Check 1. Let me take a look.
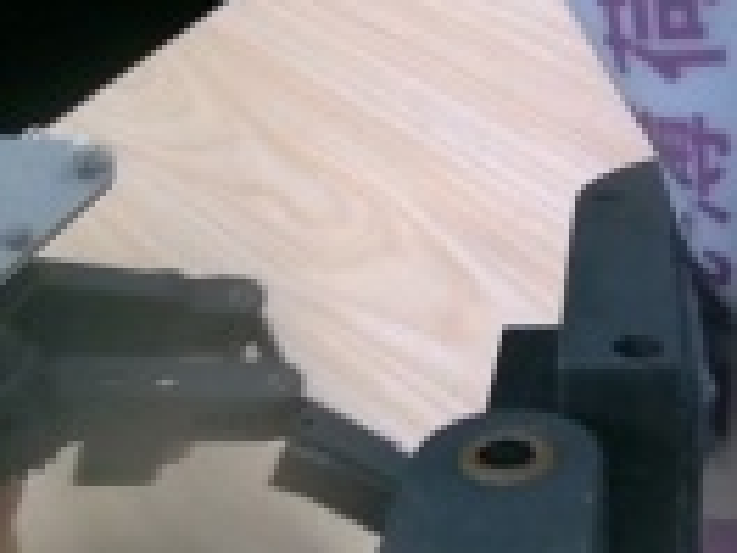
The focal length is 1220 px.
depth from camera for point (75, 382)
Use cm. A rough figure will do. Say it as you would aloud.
twenty-six centimetres
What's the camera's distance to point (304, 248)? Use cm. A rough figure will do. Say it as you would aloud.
forty-five centimetres
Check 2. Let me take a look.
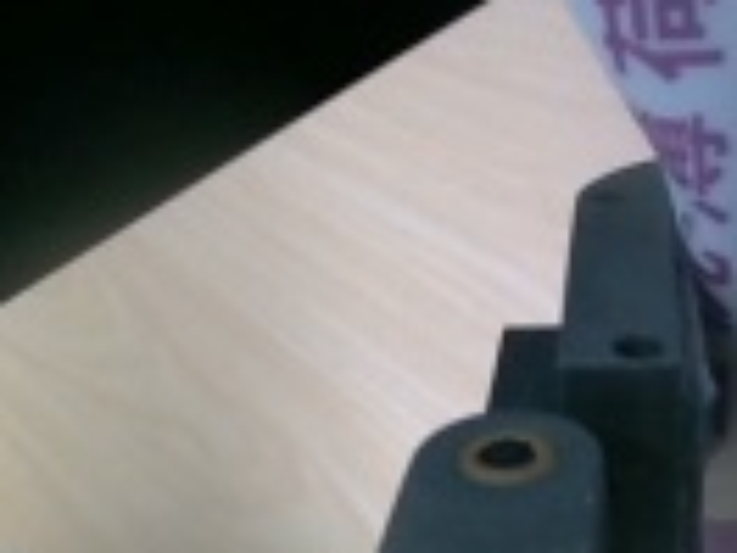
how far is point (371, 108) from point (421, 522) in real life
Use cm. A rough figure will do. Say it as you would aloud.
sixty-one centimetres
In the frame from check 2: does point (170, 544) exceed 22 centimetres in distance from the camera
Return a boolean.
true
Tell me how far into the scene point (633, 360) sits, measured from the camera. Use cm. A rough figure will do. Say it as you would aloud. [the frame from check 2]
eight centimetres
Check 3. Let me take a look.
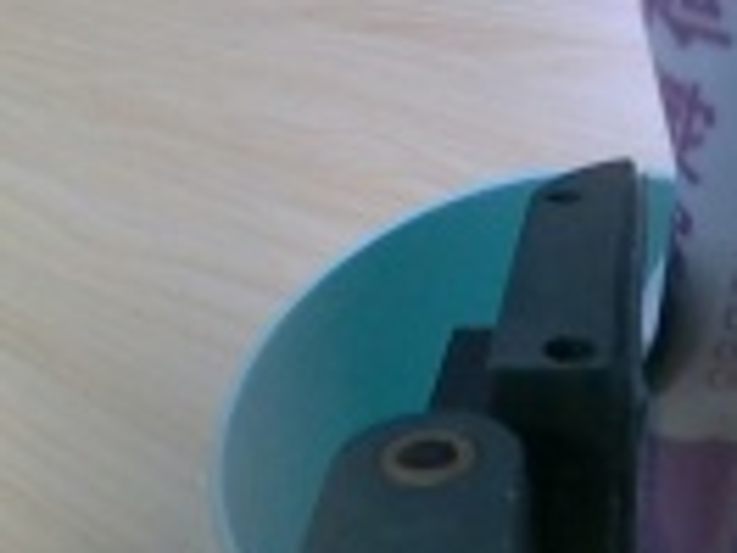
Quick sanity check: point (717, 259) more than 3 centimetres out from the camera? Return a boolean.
true
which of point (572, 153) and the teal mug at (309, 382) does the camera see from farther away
point (572, 153)
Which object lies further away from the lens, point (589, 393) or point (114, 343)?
point (114, 343)
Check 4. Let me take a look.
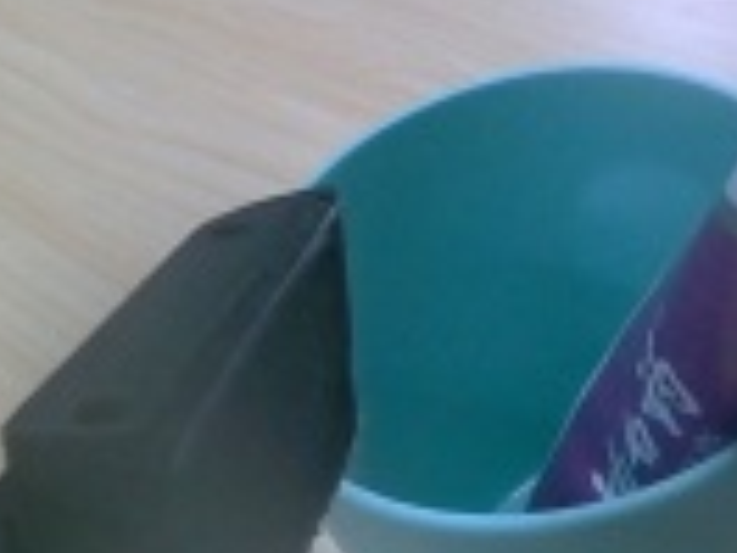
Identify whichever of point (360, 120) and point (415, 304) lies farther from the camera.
point (360, 120)
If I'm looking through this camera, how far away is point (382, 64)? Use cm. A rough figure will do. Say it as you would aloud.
thirty-nine centimetres
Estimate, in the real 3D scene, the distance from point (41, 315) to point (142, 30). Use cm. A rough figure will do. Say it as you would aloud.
thirteen centimetres
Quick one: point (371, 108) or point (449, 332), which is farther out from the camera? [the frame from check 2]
point (371, 108)
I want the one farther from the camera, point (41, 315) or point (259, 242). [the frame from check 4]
point (41, 315)
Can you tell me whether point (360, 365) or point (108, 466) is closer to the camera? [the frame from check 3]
point (360, 365)
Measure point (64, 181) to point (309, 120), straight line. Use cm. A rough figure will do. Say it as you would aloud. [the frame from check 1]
twenty-nine centimetres
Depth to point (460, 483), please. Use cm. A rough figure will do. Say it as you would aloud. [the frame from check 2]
seven centimetres
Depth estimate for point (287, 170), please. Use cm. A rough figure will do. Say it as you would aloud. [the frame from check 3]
forty centimetres
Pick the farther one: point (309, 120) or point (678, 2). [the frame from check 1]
point (309, 120)
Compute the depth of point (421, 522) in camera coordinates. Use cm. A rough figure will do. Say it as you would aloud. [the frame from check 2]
seven centimetres
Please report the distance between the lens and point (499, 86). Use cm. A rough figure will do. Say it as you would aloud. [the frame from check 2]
sixty-four centimetres
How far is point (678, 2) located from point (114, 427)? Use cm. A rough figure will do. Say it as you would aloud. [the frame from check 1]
twenty centimetres
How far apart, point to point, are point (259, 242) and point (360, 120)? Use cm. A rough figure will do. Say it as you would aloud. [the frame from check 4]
twenty-eight centimetres
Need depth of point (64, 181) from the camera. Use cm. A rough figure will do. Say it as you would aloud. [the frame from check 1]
twenty-two centimetres
